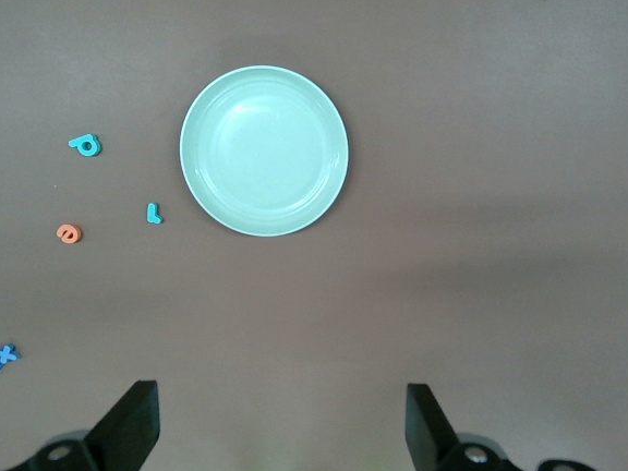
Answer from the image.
Measured point to point, the green plate near x=264, y=152 and point x=451, y=233 are 26.4 centimetres apart.
From the look of it, the green plate near x=264, y=152 is 52.0 centimetres from the camera.
The distance from the camera to point x=289, y=417 is 62.5 centimetres.
Between point x=582, y=219 and point x=436, y=460, the more distant from the lens is point x=582, y=219.
Out of point x=227, y=136 and point x=361, y=390, the one further from the camera is point x=361, y=390.
